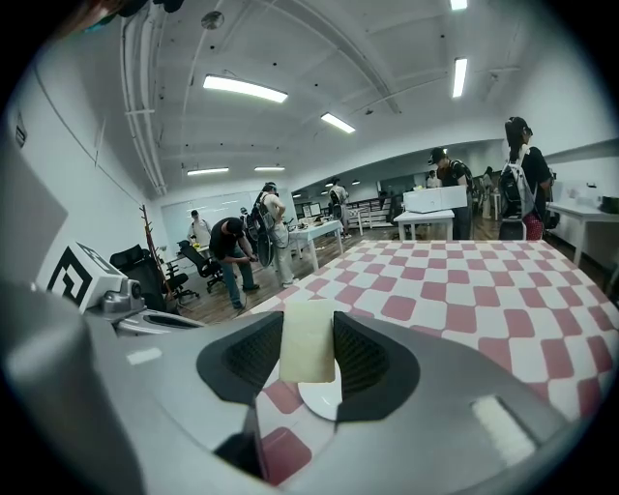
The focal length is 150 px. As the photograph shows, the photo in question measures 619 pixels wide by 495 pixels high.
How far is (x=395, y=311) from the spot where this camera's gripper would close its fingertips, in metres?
0.286

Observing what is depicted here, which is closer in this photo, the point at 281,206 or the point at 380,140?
the point at 281,206

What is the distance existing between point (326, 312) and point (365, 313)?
267 mm

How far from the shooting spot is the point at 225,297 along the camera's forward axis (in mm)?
2163

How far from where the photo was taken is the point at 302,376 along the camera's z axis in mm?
75

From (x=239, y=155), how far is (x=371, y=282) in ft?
18.325

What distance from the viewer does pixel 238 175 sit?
4601 mm

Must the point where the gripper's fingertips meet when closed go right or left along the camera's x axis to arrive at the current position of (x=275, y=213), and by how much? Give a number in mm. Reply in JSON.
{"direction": "left", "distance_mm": 428}

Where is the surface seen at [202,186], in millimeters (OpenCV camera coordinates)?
(-3491, -1859, 4008)

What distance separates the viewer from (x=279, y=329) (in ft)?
0.296

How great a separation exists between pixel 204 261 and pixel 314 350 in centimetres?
318.4

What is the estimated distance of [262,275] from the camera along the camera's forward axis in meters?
2.909

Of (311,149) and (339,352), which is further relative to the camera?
(311,149)

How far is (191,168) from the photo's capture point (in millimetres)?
3633

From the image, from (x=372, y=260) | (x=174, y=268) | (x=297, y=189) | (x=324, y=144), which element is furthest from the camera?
(x=297, y=189)

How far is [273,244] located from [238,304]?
38.23 inches

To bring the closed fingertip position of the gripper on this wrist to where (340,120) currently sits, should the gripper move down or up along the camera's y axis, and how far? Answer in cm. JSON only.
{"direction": "up", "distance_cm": 262.8}

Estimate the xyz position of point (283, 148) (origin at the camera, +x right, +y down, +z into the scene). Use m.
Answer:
(-0.960, -3.581, 4.955)

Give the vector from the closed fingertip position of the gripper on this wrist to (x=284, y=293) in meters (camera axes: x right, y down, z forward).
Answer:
(-0.077, 0.122, 0.380)

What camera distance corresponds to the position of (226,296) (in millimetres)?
2191

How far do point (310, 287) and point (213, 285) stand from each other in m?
3.119

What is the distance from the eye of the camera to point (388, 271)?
0.464m

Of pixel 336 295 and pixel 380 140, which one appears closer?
pixel 336 295

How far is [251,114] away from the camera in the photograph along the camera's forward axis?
8.729ft

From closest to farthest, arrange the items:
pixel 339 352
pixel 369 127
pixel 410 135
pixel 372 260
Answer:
1. pixel 339 352
2. pixel 372 260
3. pixel 410 135
4. pixel 369 127

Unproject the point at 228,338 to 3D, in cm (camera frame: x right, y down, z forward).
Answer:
(-3.6, 4.4, 5.4)

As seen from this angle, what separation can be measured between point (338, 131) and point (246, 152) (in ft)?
10.170
